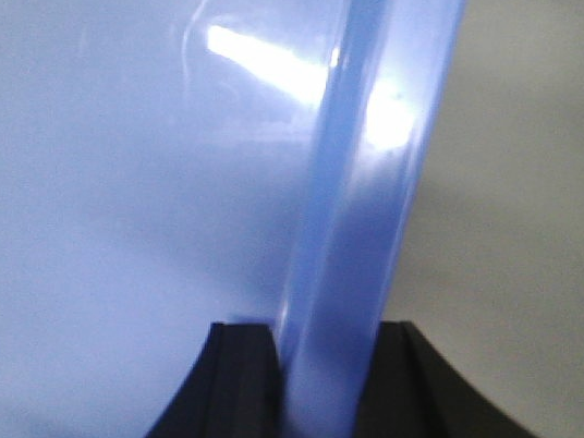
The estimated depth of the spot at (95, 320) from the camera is 159 millimeters.
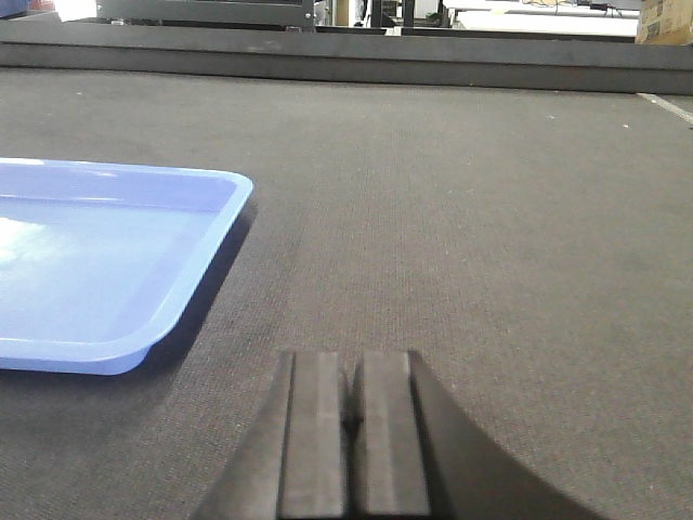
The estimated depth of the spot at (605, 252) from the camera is 431 millimeters.
